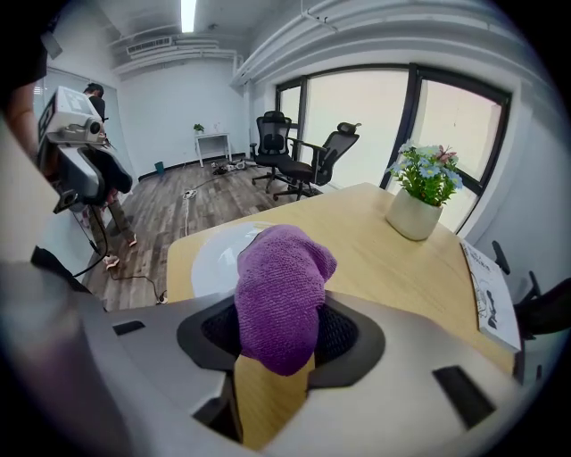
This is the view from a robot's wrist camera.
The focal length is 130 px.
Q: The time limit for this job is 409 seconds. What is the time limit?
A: The time limit is 409 seconds.
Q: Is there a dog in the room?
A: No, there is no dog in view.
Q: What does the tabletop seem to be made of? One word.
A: Wood
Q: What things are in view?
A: Purple cloth, white plate, potted flowers, table, office chairs, gripper
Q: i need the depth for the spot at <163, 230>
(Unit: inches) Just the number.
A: 48
